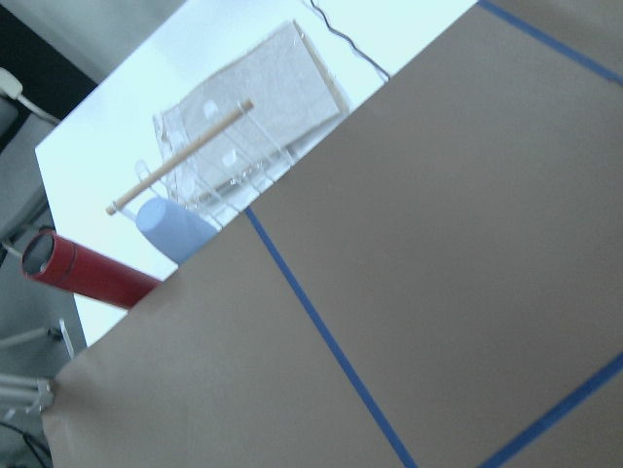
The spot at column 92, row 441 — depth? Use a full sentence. Seen from the camera, the spot at column 92, row 441 lies at a depth of 0.561 metres.
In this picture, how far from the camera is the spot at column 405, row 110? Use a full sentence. In camera coordinates, the spot at column 405, row 110 has a depth of 0.542 metres.
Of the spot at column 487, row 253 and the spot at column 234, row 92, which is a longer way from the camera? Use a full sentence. Of the pair the spot at column 487, row 253 and the spot at column 234, row 92, the one farther out is the spot at column 234, row 92.
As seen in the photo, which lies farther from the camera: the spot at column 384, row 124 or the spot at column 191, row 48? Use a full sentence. Of the spot at column 384, row 124 and the spot at column 191, row 48, the one with the larger depth is the spot at column 191, row 48.
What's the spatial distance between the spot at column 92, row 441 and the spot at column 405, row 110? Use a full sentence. The distance of the spot at column 92, row 441 from the spot at column 405, row 110 is about 0.558 metres.
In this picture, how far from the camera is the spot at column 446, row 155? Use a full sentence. The distance from the camera to the spot at column 446, row 155 is 0.498 metres.
